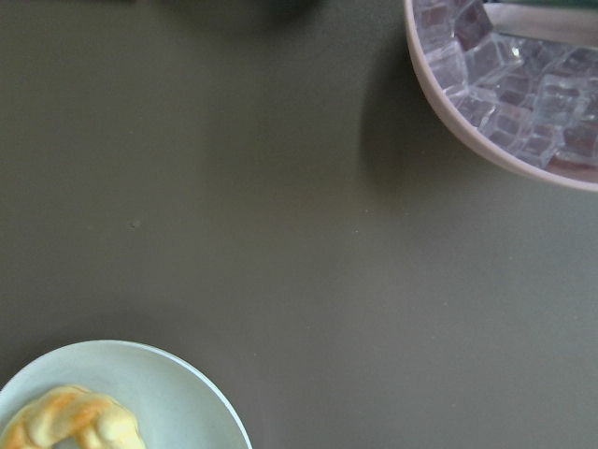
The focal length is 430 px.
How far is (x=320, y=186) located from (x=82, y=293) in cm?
19.2

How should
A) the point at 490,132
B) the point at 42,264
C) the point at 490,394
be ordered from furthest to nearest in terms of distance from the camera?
the point at 42,264, the point at 490,394, the point at 490,132

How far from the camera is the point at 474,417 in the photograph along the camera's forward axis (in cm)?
29.8

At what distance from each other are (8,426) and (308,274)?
0.226 metres

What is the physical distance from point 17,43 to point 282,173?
22.2 centimetres

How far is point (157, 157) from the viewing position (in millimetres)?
314

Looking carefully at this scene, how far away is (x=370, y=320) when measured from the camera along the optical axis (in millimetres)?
304

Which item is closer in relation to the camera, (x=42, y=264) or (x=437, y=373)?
(x=437, y=373)

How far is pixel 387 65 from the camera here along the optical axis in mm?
302

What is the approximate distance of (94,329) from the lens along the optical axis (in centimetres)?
31.8

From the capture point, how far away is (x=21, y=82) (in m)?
0.321

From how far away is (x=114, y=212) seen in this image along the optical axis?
1.039 feet

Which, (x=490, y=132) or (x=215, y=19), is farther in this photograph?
(x=215, y=19)

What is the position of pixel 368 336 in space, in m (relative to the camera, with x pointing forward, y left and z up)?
(0.304, -0.048, -0.079)

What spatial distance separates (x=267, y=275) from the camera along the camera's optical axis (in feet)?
1.013

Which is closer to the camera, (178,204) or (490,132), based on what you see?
(490,132)

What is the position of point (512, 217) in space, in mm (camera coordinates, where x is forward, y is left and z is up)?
(297, -146, 4)

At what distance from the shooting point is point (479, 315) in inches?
11.73

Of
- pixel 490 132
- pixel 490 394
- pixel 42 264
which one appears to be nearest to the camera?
pixel 490 132

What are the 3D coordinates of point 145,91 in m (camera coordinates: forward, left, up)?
(0.315, 0.113, 0.096)

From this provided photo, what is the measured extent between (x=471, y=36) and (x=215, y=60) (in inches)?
6.76

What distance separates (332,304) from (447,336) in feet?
0.270

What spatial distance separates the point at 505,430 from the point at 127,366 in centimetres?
26.5
